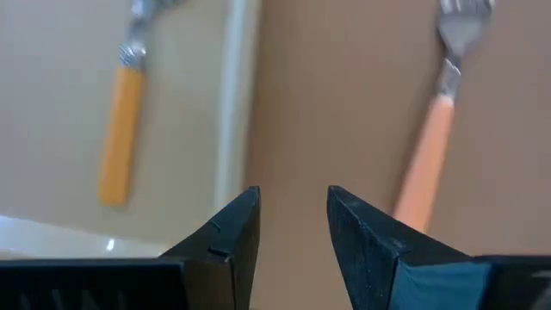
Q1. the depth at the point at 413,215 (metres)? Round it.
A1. It's 0.17 metres away.

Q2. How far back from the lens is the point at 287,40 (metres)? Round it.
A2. The point at 287,40 sits about 0.16 metres away.

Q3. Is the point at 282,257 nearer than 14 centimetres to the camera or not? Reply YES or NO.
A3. NO

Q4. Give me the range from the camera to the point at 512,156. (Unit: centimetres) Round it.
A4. The depth is 17 centimetres.

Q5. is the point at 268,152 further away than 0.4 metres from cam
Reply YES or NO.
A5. NO

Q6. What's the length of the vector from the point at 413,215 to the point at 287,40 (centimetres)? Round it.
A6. ~13 centimetres

